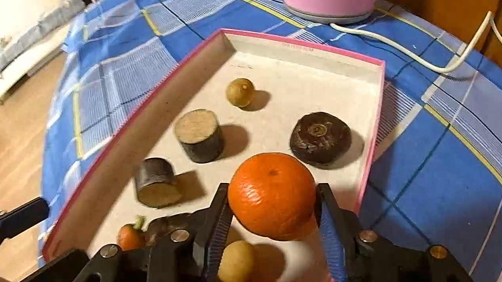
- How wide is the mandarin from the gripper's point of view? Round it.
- approximately 4 cm
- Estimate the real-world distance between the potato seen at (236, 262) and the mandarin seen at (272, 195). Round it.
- approximately 6 cm
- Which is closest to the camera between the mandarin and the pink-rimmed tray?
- the mandarin
